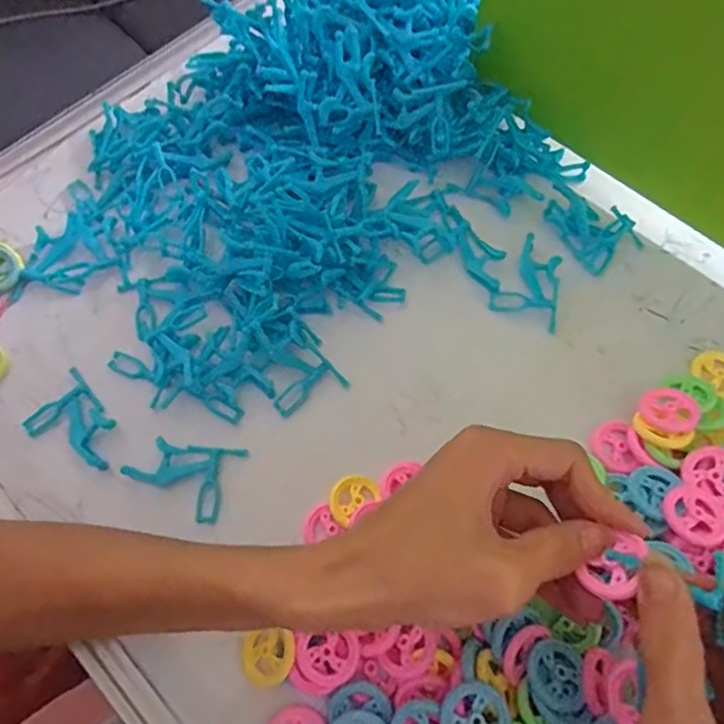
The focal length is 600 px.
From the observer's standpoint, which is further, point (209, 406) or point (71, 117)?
point (71, 117)

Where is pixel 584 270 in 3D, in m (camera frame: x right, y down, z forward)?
(0.142, -0.059, 0.381)

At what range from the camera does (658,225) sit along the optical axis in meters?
0.395

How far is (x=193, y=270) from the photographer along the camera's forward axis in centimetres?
35.8

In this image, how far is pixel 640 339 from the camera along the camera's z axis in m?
0.362

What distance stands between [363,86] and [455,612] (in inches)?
12.72

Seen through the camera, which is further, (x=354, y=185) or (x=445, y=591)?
(x=354, y=185)

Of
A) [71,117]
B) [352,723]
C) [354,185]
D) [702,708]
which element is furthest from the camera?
[71,117]

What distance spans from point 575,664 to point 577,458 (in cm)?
10.5

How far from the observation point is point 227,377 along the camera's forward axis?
1.133 feet

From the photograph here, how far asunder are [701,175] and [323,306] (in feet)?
1.062

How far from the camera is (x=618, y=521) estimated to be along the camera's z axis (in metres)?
0.244

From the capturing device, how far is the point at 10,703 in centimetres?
64.6

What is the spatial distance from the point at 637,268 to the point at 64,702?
576mm

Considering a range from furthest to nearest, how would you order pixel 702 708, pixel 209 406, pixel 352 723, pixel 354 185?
1. pixel 354 185
2. pixel 209 406
3. pixel 352 723
4. pixel 702 708

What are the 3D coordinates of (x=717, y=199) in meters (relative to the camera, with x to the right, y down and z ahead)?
(0.277, -0.127, 0.464)

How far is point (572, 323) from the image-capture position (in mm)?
365

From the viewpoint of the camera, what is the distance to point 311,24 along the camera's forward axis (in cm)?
38.1

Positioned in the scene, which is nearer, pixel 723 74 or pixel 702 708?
pixel 702 708

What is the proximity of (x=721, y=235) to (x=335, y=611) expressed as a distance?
0.427 m

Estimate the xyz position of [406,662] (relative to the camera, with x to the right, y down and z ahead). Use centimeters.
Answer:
(2.1, 14.0, 28.3)

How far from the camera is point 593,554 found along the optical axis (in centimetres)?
24.3

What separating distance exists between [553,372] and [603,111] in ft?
0.781
